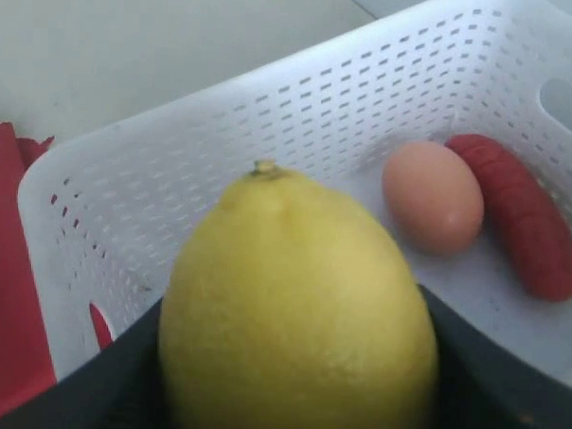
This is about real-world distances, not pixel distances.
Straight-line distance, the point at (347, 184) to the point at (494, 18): 11 centimetres.
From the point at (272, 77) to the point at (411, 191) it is 8 centimetres.
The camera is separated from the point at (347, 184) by 25 centimetres.
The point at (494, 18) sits 21 centimetres from the camera.
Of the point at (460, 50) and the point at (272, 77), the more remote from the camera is the point at (460, 50).
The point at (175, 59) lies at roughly 34 centimetres from the camera.
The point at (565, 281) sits 20 centimetres from the camera.
